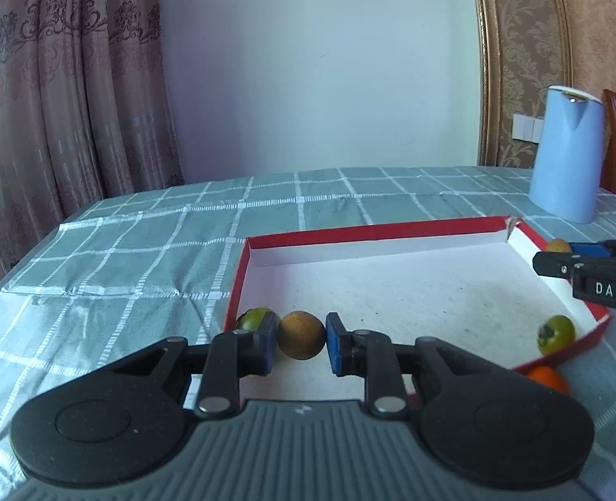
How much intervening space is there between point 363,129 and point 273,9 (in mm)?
590

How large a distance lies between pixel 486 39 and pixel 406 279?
0.955 m

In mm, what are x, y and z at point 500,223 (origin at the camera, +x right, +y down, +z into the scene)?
(238, -33, 313)

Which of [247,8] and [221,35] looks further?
[221,35]

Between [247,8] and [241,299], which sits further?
[247,8]

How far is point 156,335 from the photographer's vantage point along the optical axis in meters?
0.229

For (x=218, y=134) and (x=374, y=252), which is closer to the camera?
(x=374, y=252)

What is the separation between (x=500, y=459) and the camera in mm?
37

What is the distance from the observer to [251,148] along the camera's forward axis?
1151 mm

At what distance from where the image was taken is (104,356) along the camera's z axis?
0.204 m

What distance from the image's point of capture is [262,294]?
0.274 meters

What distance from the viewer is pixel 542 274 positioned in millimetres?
178

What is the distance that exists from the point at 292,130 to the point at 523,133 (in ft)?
2.899

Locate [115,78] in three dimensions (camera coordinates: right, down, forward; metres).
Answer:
(-0.724, -0.646, 0.818)

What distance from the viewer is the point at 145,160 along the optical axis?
1.058 meters

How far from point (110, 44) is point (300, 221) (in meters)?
1.089

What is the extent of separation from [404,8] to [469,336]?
109.6 cm

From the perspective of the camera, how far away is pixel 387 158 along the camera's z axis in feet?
3.528

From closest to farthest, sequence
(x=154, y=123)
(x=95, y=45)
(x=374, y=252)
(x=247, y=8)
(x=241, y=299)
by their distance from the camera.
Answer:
(x=241, y=299)
(x=374, y=252)
(x=95, y=45)
(x=247, y=8)
(x=154, y=123)

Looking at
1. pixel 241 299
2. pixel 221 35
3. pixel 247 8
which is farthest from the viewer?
pixel 221 35

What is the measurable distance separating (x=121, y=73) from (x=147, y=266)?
3.267 ft

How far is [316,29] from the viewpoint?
86.7cm

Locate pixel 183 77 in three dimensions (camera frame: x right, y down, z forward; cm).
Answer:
(-52.0, -72.5, 102.7)
